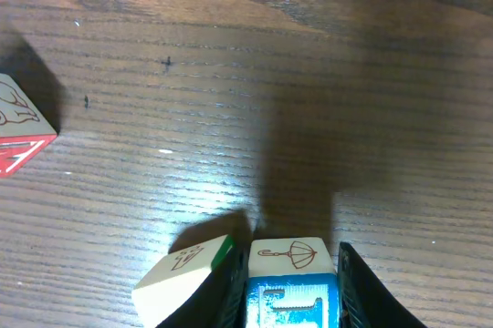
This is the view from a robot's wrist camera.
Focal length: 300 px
[request] If a cover slid in from the right edge of the image, would the green-edged block located at (x=184, y=271) be hidden before or after the umbrella block located at (x=288, y=258)?
[reply] after
[request] With a gradient filter shading the lower part of the frame, which of the umbrella block located at (x=288, y=258) or the red-faced cube located at (x=17, y=127) receives heavier shading?
[reply] the umbrella block
[request] If a robot sorting these two by position mixed up its rule and ordered them left-to-right instead of right-to-left, which comes first, the red-faced cube located at (x=17, y=127) or the green-edged block located at (x=184, y=271)?
[reply] the red-faced cube
[request] After turning the image 90 degrees counterclockwise, is the umbrella block located at (x=288, y=258) below or above the red-faced cube located at (x=17, y=127)?
[reply] above
